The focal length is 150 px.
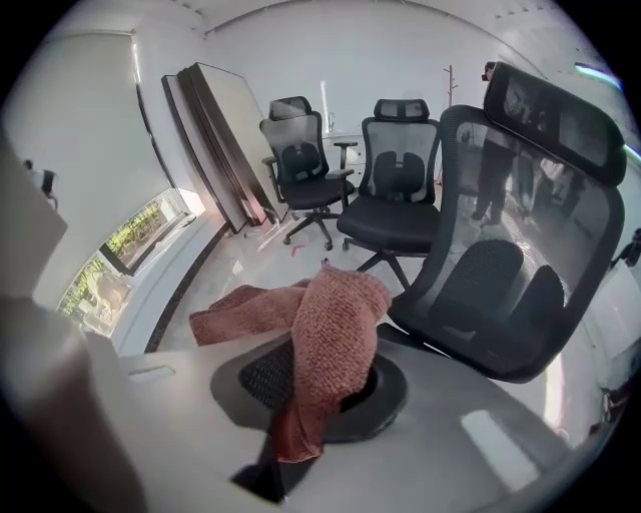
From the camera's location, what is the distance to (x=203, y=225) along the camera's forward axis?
140.1 centimetres

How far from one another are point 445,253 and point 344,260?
90.7cm

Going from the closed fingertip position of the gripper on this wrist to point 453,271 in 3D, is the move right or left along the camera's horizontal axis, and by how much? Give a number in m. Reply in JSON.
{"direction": "right", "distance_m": 0.296}

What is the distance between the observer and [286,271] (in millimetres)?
1178

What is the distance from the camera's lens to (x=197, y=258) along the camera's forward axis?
1.32 metres

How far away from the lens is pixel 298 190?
1.16m

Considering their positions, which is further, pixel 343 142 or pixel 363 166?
pixel 363 166

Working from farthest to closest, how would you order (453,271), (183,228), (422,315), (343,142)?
(183,228) → (343,142) → (422,315) → (453,271)

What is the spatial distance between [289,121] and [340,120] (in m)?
0.96

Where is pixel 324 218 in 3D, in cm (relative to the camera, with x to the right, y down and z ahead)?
(7.3, -32.9, 144.4)

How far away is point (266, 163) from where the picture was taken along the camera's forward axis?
92.1 cm

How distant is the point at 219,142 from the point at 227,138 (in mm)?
97

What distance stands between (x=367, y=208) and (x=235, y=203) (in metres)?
1.52

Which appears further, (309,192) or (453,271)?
(309,192)

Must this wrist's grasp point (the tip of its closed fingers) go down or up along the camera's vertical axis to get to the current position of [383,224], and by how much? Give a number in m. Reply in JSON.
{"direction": "up", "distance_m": 0.178}

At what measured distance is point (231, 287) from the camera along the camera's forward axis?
1132 millimetres

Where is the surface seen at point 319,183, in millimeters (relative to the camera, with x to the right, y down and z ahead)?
(30, -585, 1220)

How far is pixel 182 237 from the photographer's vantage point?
114.2 centimetres

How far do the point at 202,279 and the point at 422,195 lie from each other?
1.92 meters

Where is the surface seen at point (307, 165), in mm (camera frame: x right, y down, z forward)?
(-78, -805, 1290)

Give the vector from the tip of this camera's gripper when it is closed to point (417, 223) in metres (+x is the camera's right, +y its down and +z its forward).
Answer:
(0.480, -0.190, 0.525)

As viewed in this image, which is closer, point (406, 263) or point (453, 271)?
point (453, 271)

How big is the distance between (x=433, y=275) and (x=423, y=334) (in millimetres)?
164

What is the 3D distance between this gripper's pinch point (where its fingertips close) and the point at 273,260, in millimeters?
1234

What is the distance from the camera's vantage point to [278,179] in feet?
4.23

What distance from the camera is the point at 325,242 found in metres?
1.34

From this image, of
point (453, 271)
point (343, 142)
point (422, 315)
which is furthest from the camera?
point (343, 142)
